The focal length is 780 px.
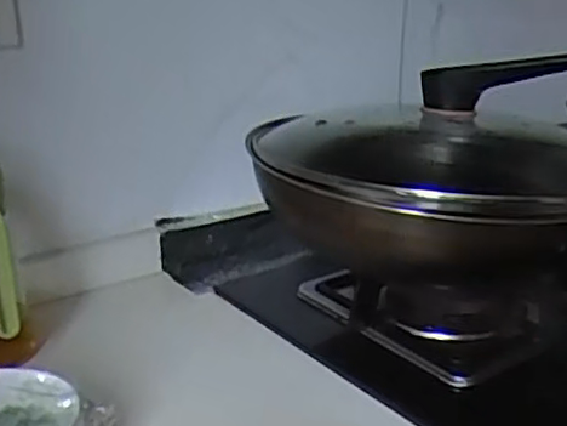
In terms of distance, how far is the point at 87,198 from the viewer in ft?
4.41

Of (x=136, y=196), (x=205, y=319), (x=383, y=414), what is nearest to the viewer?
(x=383, y=414)

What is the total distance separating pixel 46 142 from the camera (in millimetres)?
1264

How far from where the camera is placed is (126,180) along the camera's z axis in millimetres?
1301

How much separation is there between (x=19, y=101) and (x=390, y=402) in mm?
823

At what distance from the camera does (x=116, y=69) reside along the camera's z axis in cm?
113.0

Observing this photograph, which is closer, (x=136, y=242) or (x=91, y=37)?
(x=136, y=242)

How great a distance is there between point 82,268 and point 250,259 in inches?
7.60

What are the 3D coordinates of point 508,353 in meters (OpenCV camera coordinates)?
(0.193, 0.120, 0.648)

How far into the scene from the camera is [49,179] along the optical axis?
51.22 inches

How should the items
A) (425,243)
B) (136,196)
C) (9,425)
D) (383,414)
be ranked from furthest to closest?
(136,196) > (383,414) > (425,243) > (9,425)

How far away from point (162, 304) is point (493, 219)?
0.40 metres

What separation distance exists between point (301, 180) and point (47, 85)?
2.302ft

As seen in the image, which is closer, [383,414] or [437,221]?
[437,221]

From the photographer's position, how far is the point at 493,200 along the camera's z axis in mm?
517

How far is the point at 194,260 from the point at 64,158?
51.6 cm

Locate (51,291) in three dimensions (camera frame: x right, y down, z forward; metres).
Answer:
(-0.226, 0.078, 0.783)

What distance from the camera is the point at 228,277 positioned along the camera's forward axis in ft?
2.77

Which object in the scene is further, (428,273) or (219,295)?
(219,295)

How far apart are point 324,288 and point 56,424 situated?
338mm

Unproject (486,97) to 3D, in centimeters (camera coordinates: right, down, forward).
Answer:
(17.1, -9.7, 65.1)

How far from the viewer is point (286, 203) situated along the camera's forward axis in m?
0.62

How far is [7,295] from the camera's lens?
0.61m
